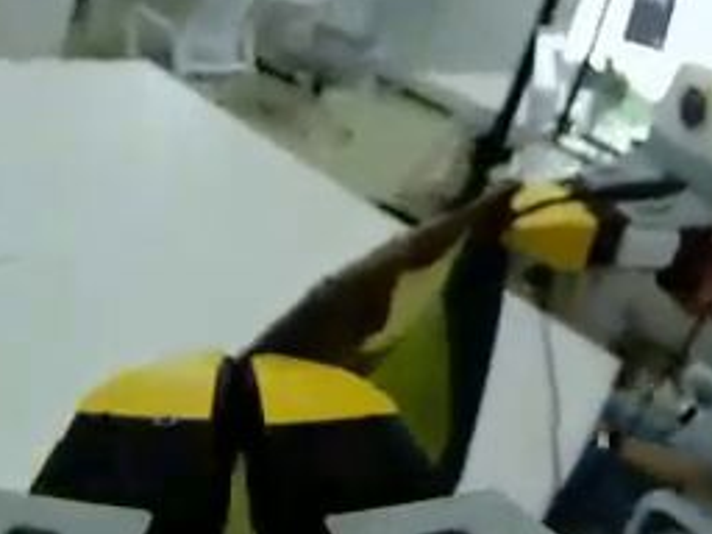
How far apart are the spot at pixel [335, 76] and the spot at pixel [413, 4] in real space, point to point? around 5.4 ft
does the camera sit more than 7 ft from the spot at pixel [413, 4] yes
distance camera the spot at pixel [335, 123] around 12.6 ft
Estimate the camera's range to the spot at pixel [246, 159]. around 3.3 ft
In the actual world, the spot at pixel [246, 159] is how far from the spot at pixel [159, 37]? around 5.0 ft
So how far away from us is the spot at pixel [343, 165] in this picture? around 10.6 ft
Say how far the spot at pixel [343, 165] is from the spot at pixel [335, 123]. around 2.3 ft
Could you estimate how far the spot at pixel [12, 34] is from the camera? around 6.7 ft
